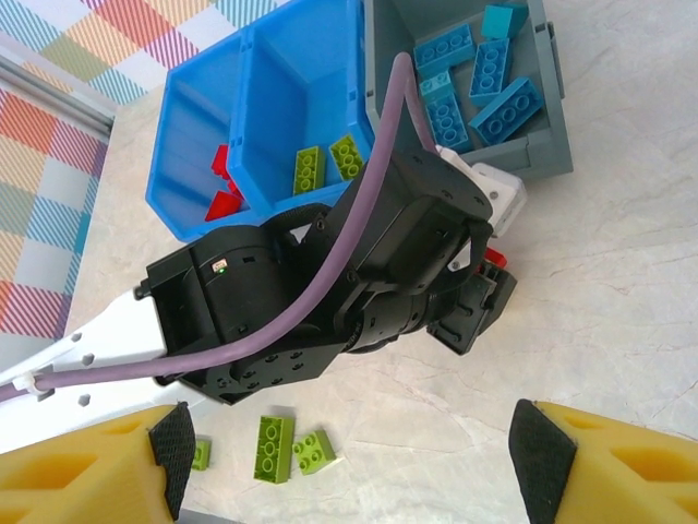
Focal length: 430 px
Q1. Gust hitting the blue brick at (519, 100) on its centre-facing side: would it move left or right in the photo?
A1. right

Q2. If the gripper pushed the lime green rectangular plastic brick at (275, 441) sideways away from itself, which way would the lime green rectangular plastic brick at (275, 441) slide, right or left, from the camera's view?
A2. left

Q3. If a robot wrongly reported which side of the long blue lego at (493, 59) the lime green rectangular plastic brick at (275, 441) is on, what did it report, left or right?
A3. right

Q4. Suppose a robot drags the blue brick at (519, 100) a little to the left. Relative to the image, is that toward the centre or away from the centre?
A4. toward the centre

